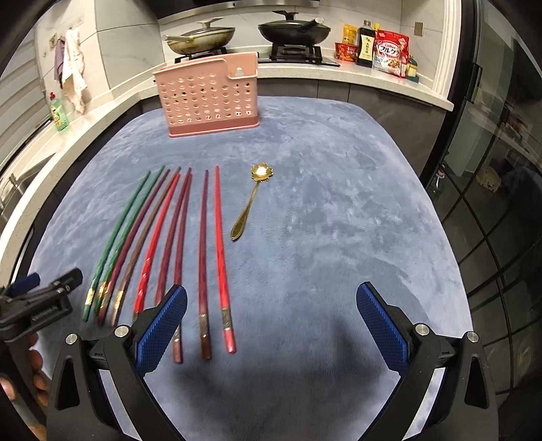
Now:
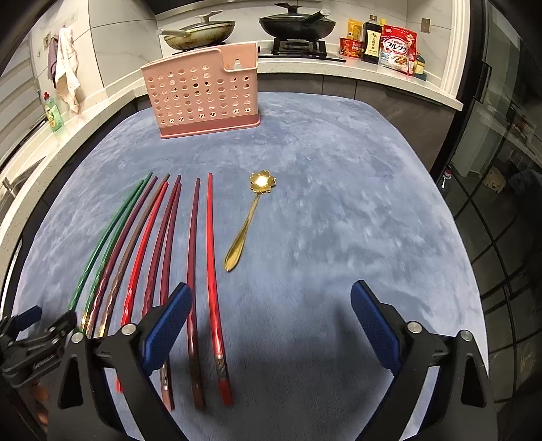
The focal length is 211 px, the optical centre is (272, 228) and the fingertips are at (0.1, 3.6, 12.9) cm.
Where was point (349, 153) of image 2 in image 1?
[337, 149]
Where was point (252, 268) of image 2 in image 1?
[253, 238]
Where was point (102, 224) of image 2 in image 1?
[120, 209]
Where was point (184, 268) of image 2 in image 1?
[196, 240]
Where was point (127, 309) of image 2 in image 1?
[144, 276]
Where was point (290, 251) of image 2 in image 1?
[285, 226]
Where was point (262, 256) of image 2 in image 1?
[261, 229]
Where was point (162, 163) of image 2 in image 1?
[173, 158]
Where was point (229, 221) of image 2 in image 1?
[234, 203]
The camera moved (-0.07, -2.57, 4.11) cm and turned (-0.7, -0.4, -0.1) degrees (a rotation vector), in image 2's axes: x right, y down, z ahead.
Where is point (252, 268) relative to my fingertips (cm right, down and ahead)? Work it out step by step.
Same point in image 1: (253, 238)
Lens distortion: small
Corrected for the turn = (253, 238) rotated by (0.7, 0.4, 0.1) degrees = (254, 235)
Parallax in y = 235 - 268 = -33 px
Pixels from centre = 235 - 228 = 7 px
Depth = (focal length × move down - pixels from centre × move ahead) / parallax = (211 × (-2.57) - 7 × 4.11) / (-33) = (-542.27 - 28.77) / (-33) = -571.04 / (-33) = 17.3 cm
Right of the camera = (x - centre x) × depth / focal length = (252 - 272) × 17.3 / 211 = -1.6 cm
Down from the camera = (y - centre y) × depth / focal length = (268 - 228) × 17.3 / 211 = 3.3 cm
From the fingertips = (right, down, depth) - fingertips = (-1.6, 3.3, 17.3) - (0.1, 3.6, 12.9) = (-1.7, -0.3, 4.4) cm
Between the fingers? no
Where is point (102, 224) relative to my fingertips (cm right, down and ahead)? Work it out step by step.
Same point in image 1: (120, 209)
Lens distortion: too large to triangulate
Estimated depth ≈ 20.2 cm
Right of the camera ≈ -21.5 cm
Down from the camera ≈ -0.5 cm
From the fingertips = (right, down, depth) - fingertips = (-21.5, -0.5, 20.2) - (0.1, 3.6, 12.9) = (-21.6, -4.1, 7.3) cm
Between the fingers? no
